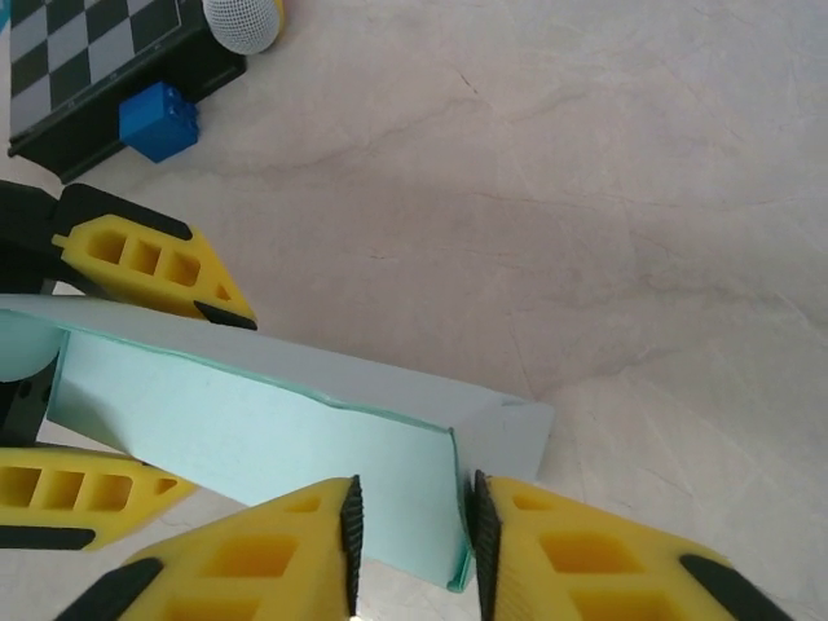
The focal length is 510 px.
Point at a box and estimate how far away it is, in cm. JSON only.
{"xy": [260, 434], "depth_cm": 13.2}
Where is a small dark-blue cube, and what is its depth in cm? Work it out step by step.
Location: (159, 119)
Opposite edges: (123, 143), (191, 104)
Size in the image = √((191 − 123)² + (143 − 104)²) = 78 px
Physical size ≈ 5.4 cm
Distance = focal length × physical size ÷ size in the image = 510 × 5.4 ÷ 78 = 35.3 cm
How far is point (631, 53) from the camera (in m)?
0.260
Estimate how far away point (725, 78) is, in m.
0.240
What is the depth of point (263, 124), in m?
0.342
